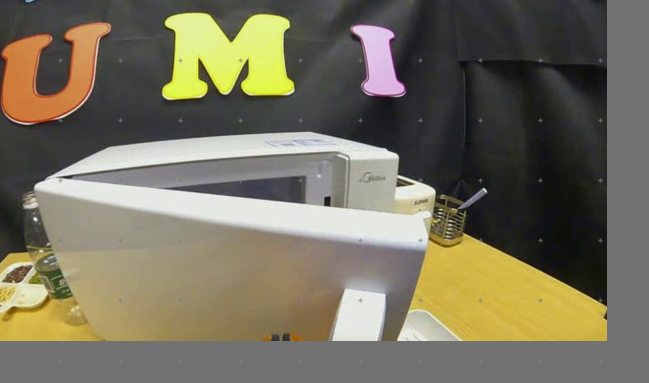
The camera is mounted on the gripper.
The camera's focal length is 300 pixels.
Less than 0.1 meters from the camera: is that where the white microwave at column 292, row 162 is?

no

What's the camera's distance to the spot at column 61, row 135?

0.492 meters

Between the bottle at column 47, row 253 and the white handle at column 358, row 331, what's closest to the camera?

the white handle

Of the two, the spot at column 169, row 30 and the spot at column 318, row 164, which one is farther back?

the spot at column 169, row 30

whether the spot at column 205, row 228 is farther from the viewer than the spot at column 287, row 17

no

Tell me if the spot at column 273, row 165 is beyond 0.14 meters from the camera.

yes

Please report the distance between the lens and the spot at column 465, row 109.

0.992 meters

